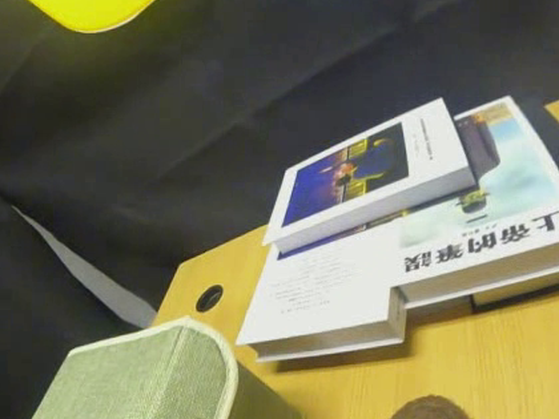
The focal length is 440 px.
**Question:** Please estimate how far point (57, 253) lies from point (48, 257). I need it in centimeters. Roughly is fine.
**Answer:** In the real scene, point (57, 253) and point (48, 257) are separated by 5 cm, point to point.

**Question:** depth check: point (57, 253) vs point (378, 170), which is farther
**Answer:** Between point (57, 253) and point (378, 170), the object deeper in the scene is point (57, 253).

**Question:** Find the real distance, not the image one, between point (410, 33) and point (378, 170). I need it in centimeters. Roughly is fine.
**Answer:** The segment joining point (410, 33) and point (378, 170) has a length of 29 cm.

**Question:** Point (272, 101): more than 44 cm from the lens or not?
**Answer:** yes

